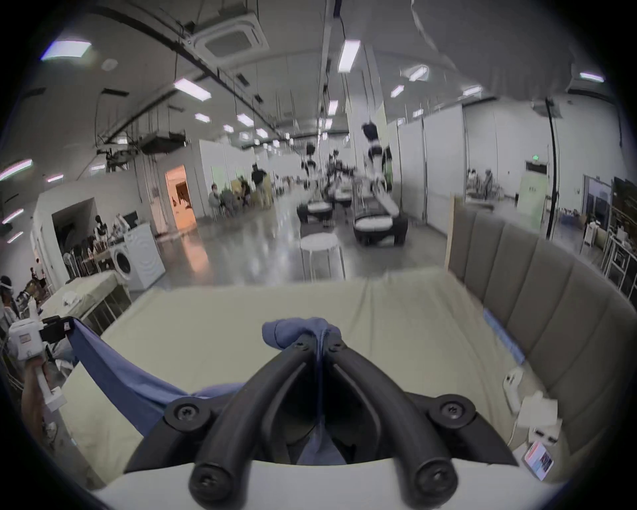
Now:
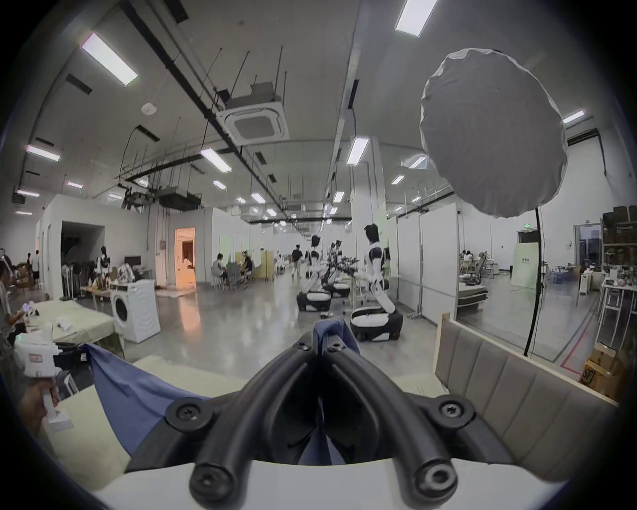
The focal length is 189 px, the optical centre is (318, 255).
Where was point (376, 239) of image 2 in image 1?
[375, 137]
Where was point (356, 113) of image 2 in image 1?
[344, 22]
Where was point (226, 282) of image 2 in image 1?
[224, 210]
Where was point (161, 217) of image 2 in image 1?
[148, 166]
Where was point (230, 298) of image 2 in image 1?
[231, 225]
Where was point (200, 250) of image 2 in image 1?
[194, 187]
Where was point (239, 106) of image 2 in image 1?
[207, 27]
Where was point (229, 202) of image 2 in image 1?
[216, 132]
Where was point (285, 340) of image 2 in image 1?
[288, 252]
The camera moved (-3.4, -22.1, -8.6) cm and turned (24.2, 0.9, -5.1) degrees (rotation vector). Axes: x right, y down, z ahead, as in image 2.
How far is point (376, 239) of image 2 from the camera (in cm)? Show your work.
Same point in image 1: (375, 137)
Lens distortion: too large to triangulate
Estimated depth ~ 247.7 cm
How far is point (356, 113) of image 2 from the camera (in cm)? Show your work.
Same point in image 1: (344, 22)
Lens distortion: too large to triangulate
Estimated depth ~ 451.3 cm
